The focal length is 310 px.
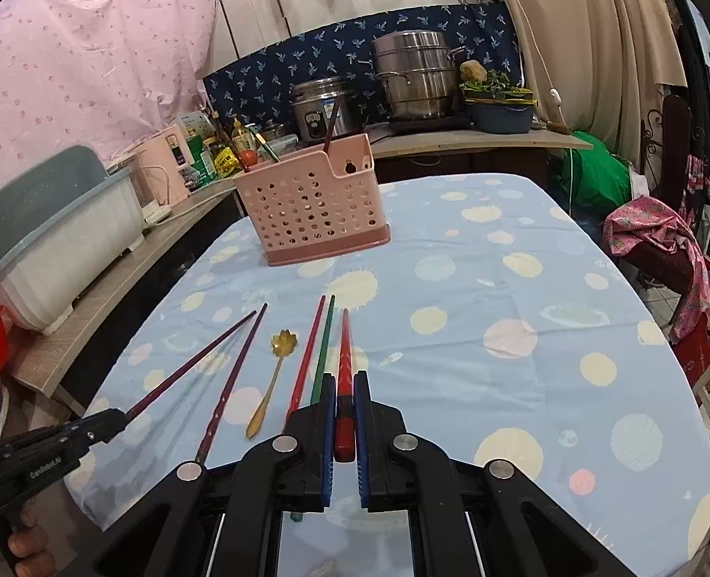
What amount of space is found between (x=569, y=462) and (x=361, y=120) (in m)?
1.220

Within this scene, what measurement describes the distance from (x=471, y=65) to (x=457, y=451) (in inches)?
46.90

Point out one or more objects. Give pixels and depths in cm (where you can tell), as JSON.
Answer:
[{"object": "pink perforated basket", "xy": [314, 212], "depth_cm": 39.6}, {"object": "white dish rack", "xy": [60, 252]}, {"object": "cloth-draped chair", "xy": [658, 242]}, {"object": "light blue spotted cloth", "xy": [493, 272], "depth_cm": 31.4}]

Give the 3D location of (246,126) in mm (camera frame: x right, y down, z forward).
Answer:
(-463, -711, 1157)

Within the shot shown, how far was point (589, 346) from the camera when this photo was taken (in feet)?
0.675

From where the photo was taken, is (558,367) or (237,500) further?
(558,367)

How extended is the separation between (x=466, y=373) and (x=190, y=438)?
24.9cm

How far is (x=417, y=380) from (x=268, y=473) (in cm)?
18.9

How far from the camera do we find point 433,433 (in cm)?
19.3

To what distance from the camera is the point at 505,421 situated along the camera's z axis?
0.601 feet

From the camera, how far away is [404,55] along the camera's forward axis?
76.6 centimetres

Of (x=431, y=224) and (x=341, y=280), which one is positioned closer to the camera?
(x=341, y=280)

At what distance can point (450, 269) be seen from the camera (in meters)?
0.336

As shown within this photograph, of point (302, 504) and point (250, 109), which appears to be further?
point (250, 109)

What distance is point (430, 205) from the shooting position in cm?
49.2

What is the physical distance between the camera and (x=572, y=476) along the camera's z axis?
0.133m

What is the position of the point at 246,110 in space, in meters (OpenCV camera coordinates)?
(-0.521, -0.876, 1.264)

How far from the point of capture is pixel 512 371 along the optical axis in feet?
0.699
